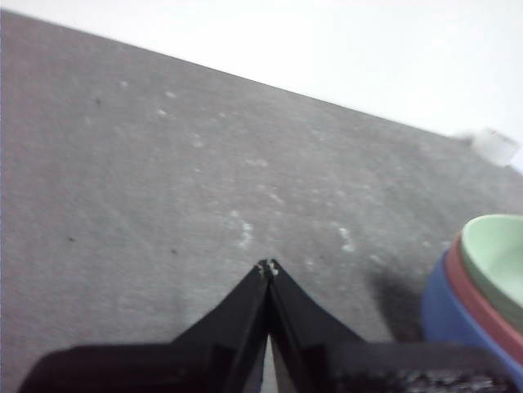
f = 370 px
In the direction the gripper is pointing, how far off is the red bowl at (509, 339) in millimetres? No need to be exact.
Answer:
59
How far do the arm's fingertips sit from the green bowl at (491, 237) in millimetres? No need to be exact.
Answer:
263
fingers to the blue bowl at (447, 321) how far
Answer in millimetres. No need to be exact.
Answer:
185
The red bowl at (509, 339) sideways from the fingers: how far in millimetres? No need to be exact. Use signs: + is right.
Answer:
+141
